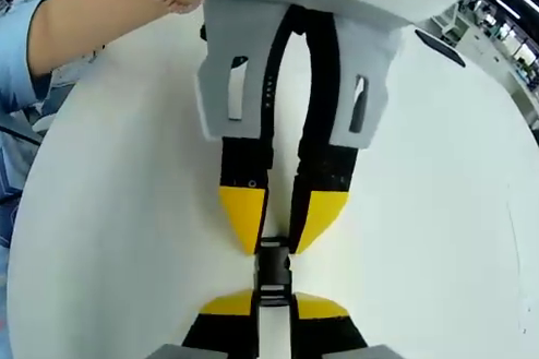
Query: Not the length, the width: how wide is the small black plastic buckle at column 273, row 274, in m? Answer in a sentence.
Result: To grasp the small black plastic buckle at column 273, row 274, the gripper must open about 0.020 meters.
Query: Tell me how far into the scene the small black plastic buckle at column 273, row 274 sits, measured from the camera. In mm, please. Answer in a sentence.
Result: The distance between the lens and the small black plastic buckle at column 273, row 274 is 127 millimeters.
